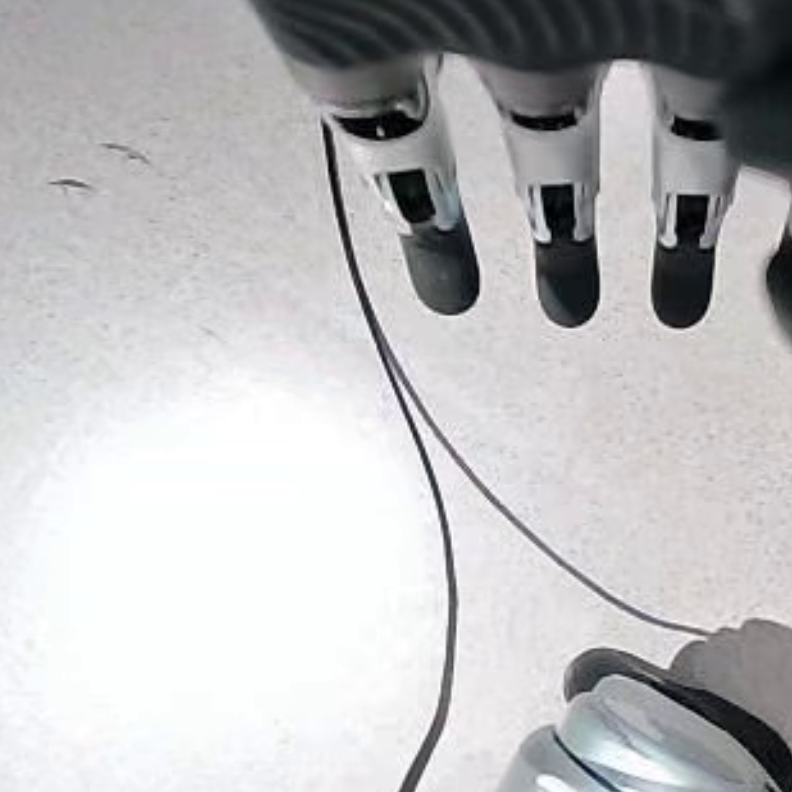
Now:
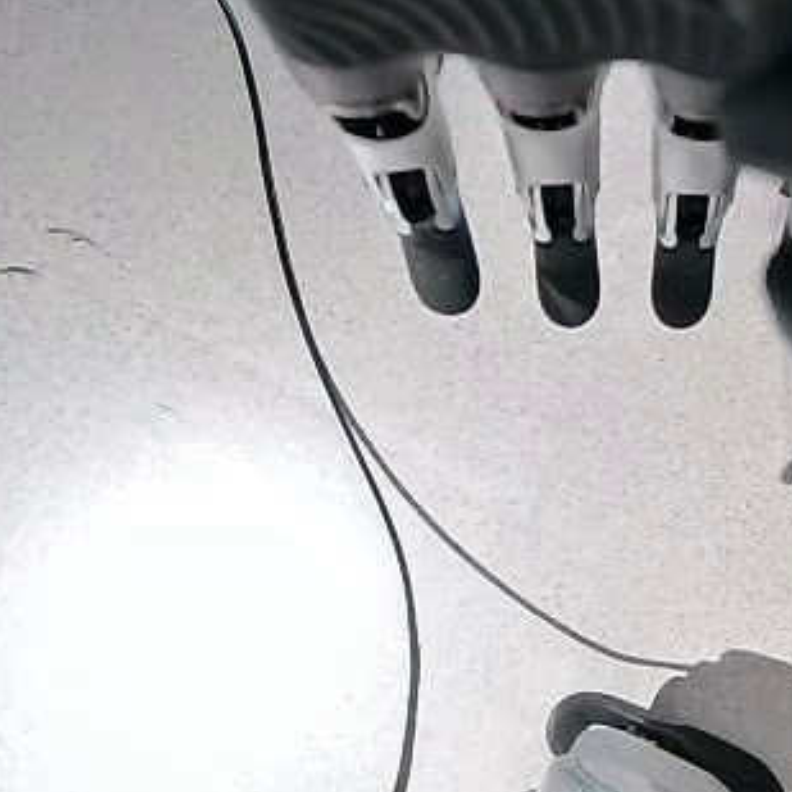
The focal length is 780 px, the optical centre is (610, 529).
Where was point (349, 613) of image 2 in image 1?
[377, 551]
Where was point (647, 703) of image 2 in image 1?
[666, 664]
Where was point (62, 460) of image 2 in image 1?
[106, 376]
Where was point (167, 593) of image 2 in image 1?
[201, 516]
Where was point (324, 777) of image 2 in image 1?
[342, 709]
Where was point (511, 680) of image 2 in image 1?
[532, 630]
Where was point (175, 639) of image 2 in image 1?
[206, 562]
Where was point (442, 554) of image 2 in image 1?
[473, 500]
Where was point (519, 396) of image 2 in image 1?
[560, 346]
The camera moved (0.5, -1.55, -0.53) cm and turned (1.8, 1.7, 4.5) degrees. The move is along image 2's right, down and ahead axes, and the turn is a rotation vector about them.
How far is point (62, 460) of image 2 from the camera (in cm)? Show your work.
Same point in image 1: (106, 376)
Lens distortion: too large to triangulate
Depth by eye ≈ 64.7 cm
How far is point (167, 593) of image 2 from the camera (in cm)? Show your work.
Same point in image 1: (201, 516)
Lens distortion: small
With the camera's turn undone = (201, 516) rotated by (-1.8, -1.7, -4.5) degrees = (172, 574)
Disparity in y = 574 − 593 = -19 px
Pixels from centre = 574 − 529 = 45 px
Depth = (focal length × move down − pixels from centre × move ahead) ÷ disparity = (780 × (-1.55) − 45 × (-0.53)) ÷ (-19) = (-1209 − (-23.85)) ÷ (-19) = -1185.15 ÷ (-19) = 62.4 cm
